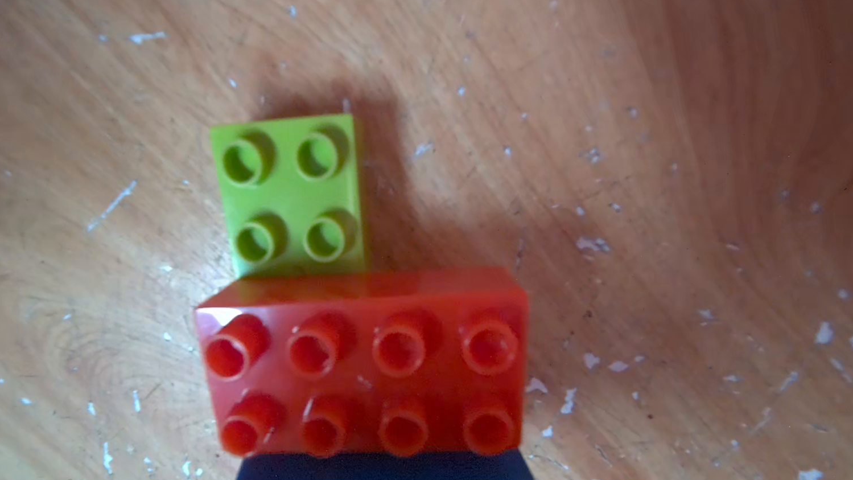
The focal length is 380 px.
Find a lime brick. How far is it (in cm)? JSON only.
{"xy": [287, 164], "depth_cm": 8.3}
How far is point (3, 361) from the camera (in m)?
0.127
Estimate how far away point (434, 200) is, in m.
0.103
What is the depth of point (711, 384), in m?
0.113
